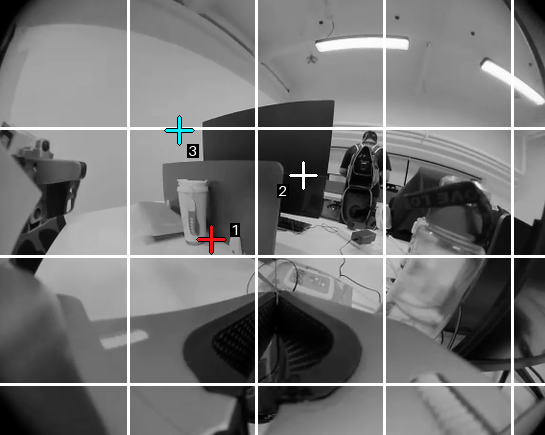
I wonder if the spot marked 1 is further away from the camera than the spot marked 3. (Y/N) N
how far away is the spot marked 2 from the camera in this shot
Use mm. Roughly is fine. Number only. 439
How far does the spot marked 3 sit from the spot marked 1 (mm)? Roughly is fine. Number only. 1780
